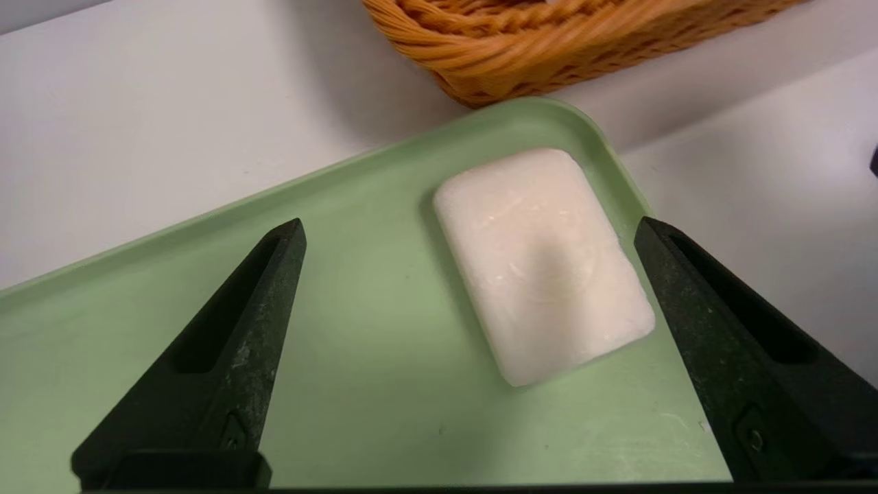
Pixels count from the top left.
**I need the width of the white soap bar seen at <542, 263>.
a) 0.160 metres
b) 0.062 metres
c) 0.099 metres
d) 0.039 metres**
b) 0.062 metres

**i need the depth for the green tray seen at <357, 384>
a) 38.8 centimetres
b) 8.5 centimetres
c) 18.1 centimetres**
c) 18.1 centimetres

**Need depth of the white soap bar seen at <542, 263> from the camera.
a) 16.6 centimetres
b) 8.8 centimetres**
a) 16.6 centimetres

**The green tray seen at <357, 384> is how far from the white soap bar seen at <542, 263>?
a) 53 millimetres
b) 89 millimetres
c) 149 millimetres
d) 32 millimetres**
b) 89 millimetres

